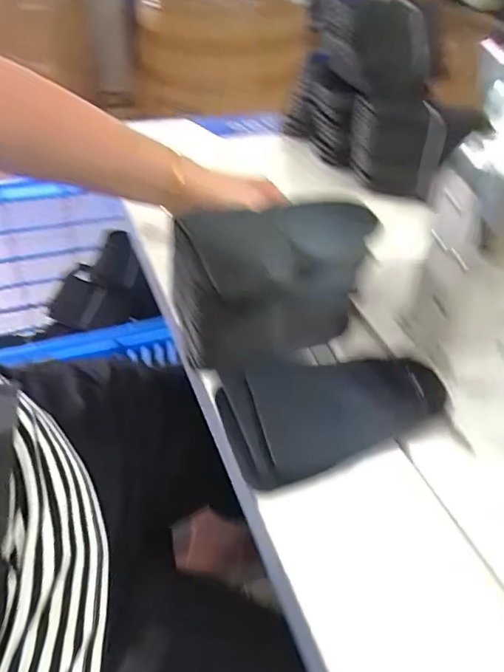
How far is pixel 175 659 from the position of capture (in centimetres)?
41.2

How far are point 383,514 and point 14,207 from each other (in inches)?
34.25

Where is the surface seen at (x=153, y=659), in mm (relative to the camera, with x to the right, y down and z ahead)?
(-71, 234, 364)

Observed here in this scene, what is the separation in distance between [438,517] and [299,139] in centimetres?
59.1

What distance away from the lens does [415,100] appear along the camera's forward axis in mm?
670

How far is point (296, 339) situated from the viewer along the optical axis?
1.284 ft

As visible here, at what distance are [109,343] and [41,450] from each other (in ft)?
0.935

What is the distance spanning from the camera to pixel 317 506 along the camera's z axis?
330 mm

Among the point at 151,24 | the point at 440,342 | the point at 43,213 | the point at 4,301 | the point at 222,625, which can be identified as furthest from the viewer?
the point at 151,24

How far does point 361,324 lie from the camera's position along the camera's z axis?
1.446ft

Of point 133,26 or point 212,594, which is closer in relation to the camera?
point 212,594

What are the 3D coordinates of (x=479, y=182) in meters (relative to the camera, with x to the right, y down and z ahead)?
(0.132, -0.089, 0.294)

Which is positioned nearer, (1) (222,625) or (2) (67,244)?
(1) (222,625)

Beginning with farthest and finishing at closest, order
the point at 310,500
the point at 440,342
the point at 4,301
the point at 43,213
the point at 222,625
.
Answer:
the point at 4,301 → the point at 43,213 → the point at 222,625 → the point at 440,342 → the point at 310,500

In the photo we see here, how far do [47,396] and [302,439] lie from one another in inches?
9.52

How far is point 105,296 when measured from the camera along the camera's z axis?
1.022 m

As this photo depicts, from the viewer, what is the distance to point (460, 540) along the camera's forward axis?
1.033 ft

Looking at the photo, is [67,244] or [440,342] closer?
[440,342]

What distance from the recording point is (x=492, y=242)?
12.39 inches

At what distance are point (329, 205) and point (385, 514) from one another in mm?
240

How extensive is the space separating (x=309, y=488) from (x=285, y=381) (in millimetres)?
85

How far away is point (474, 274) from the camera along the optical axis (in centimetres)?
33.0

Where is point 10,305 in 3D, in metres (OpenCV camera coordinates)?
(-0.499, -0.063, 1.046)
